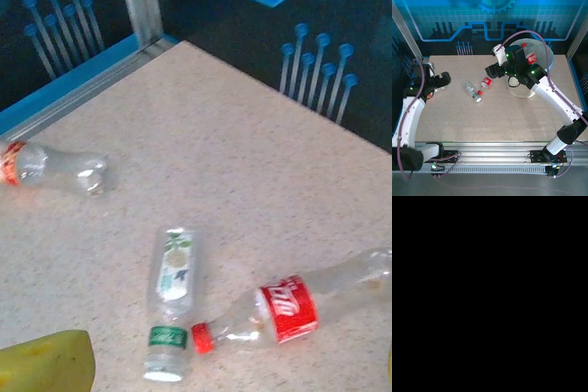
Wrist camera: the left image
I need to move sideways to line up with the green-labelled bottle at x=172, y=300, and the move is 2.7 in to the left.
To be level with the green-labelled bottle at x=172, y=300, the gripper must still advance 10.0 in.
